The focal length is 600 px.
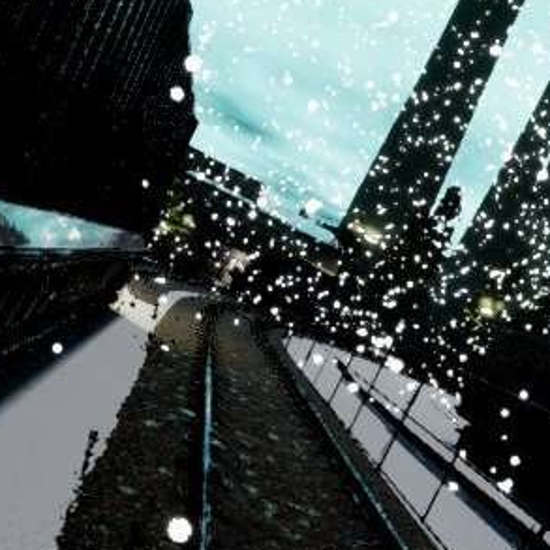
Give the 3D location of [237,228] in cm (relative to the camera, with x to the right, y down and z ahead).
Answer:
(-351, -397, 5784)

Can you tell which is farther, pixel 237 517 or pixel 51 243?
pixel 237 517

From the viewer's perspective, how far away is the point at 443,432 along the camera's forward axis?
62.4ft

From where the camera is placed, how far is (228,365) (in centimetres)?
1243

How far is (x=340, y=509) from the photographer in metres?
6.39

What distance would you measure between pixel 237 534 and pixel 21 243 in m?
2.75

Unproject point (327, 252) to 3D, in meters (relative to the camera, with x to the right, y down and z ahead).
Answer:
(5.13, -1.73, 58.91)

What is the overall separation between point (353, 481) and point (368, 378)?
1913 centimetres

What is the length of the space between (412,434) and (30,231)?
1363cm

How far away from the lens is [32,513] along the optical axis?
12.0 ft

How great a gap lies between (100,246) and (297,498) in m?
3.40

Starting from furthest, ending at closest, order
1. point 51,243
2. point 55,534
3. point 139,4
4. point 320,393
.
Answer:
point 320,393
point 139,4
point 51,243
point 55,534

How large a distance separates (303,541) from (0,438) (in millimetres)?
2673

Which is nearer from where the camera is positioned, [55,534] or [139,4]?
[55,534]

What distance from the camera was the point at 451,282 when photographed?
69137mm

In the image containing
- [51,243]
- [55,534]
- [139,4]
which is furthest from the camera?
[139,4]

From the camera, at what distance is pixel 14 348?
6.02 metres

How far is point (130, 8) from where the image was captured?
458 centimetres

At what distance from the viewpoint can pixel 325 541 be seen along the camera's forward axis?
5.33 m

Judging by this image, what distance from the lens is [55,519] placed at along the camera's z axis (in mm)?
3760

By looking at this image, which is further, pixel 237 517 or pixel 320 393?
pixel 320 393

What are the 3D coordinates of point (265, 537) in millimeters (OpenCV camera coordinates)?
(-76, 2235, 4813)

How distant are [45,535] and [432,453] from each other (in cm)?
1224
